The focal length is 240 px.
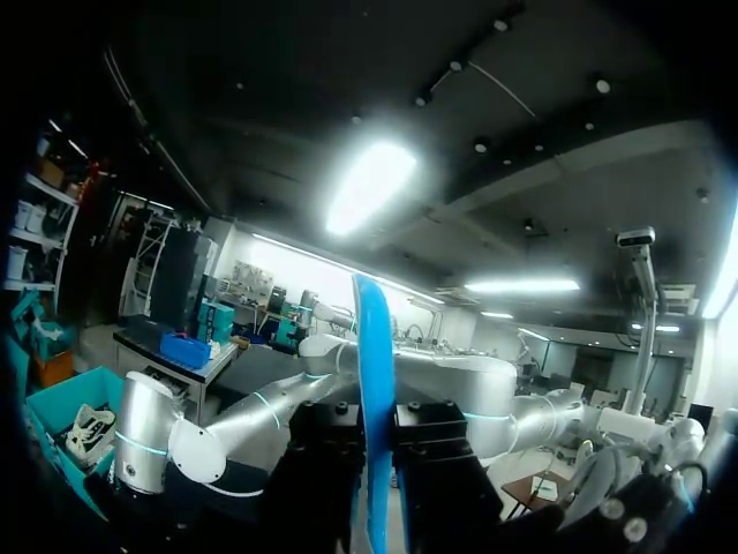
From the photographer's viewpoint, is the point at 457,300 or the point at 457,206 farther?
the point at 457,300

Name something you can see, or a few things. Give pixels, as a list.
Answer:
- insole [374,380]
- shoebox [51,414]

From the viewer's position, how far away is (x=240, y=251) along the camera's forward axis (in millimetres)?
3700

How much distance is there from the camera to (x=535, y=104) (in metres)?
0.872

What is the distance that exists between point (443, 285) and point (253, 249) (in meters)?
3.384

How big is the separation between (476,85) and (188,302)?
85.81 inches

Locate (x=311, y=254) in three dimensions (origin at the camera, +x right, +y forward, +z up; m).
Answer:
(-1.118, 4.070, 0.504)

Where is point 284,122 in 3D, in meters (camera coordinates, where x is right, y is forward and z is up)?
(-0.778, 1.607, 1.349)

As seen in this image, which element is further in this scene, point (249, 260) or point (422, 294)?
point (422, 294)

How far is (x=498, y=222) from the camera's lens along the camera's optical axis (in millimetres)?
2254

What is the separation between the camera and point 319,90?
4.122ft

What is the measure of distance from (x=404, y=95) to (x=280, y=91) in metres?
0.920

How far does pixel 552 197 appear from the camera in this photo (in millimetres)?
1570

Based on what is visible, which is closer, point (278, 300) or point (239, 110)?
point (239, 110)

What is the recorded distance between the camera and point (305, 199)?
2.814 metres

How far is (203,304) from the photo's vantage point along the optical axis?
139.1cm

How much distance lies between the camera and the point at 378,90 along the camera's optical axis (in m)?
1.192

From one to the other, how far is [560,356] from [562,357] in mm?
41
